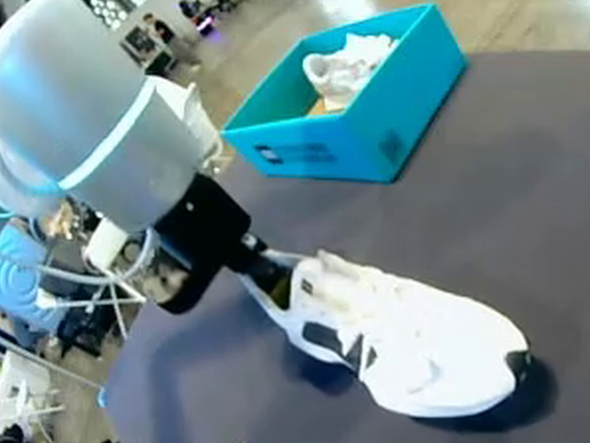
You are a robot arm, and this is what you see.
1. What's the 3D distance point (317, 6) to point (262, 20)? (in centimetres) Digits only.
143.3
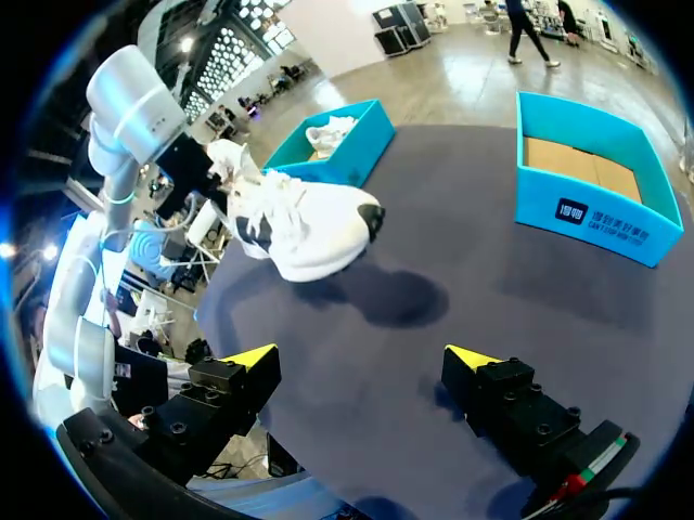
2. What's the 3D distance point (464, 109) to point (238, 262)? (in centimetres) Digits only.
244.5
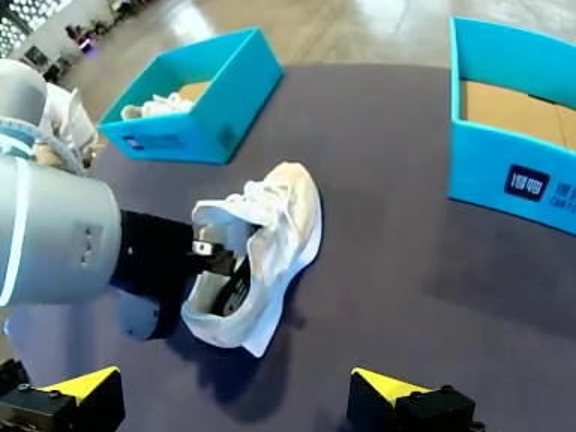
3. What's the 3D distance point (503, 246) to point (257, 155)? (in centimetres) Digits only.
44.8
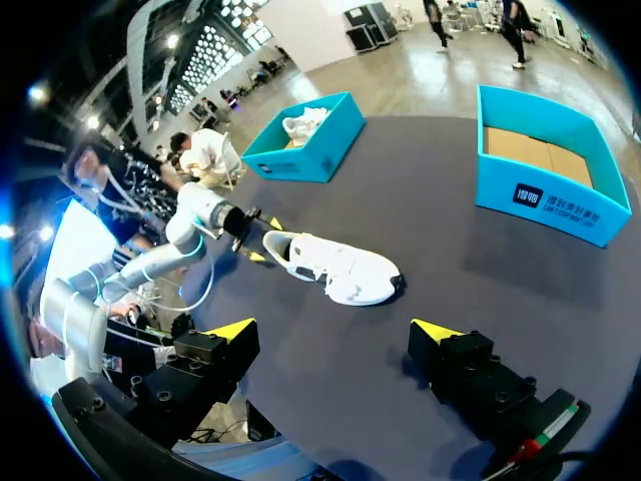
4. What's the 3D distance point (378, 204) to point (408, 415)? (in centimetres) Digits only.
45.1
